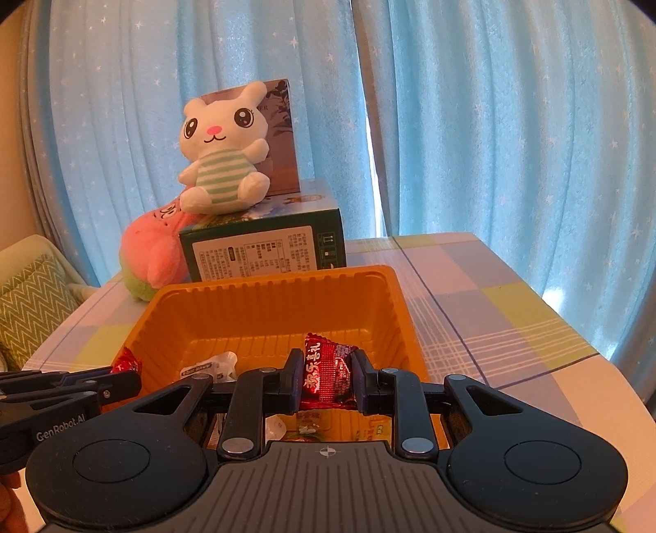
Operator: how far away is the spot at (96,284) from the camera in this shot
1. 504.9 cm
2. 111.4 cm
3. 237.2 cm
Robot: 2. 111.4 cm
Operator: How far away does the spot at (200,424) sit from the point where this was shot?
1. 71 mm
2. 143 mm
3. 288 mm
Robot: 1. 71 mm
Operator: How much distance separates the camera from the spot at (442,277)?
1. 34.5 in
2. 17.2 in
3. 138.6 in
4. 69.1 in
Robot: 2. 17.2 in
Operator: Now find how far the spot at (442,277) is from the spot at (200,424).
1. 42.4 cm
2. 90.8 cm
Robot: 1. 42.4 cm
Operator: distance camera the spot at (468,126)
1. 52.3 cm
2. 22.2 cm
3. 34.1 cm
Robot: 1. 52.3 cm
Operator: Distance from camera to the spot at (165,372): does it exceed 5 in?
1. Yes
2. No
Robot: 1. Yes
